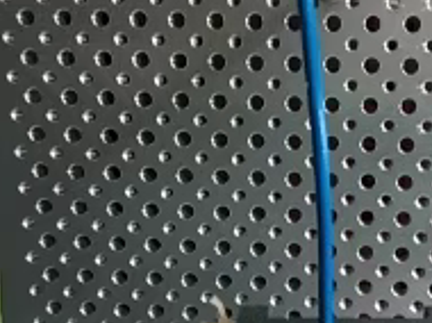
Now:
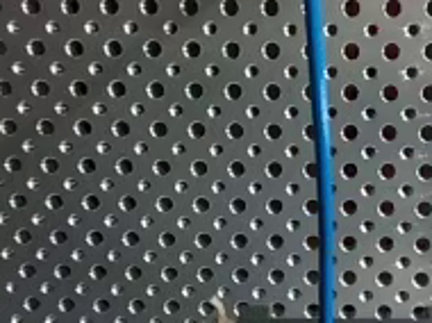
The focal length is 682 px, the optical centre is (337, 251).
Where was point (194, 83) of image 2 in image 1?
[219, 133]
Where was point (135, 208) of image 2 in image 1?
[160, 249]
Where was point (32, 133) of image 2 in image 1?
[64, 176]
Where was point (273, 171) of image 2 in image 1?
[293, 216]
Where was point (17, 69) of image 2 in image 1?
[50, 116]
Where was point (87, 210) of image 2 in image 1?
[114, 250]
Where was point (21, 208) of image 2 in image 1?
[50, 247]
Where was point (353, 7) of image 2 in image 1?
[372, 64]
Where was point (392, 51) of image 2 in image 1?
[408, 104]
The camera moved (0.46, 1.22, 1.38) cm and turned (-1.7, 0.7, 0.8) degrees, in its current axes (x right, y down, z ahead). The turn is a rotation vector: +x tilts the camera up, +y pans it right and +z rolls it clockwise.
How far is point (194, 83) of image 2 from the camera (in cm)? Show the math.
Match in image 1: (219, 133)
Lens distortion: small
Without the rotation = (219, 133) rotated by (1.7, -0.7, -0.8) degrees = (208, 113)
Parallax in y = 113 - 83 = 30 px
Pixels from centre = 113 - 251 = -138 px
Depth = (focal length * move down - pixels from centre * move ahead) / parallax = (682 * 1.22 - (-138) * 1.38) / 30 = (832.04 - (-190.44)) / 30 = 1022.48 / 30 = 34.1 cm
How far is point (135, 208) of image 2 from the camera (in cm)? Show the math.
Match in image 1: (160, 249)
Lens distortion: small
Without the rotation = (160, 249) rotated by (1.7, -0.7, -0.8) degrees = (151, 231)
Parallax in y = 231 - 208 = 23 px
Pixels from centre = 231 - 251 = -20 px
Depth = (focal length * move down - pixels from centre * move ahead) / parallax = (682 * 1.22 - (-20) * 1.38) / 23 = (832.04 - (-27.6)) / 23 = 859.64 / 23 = 37.4 cm
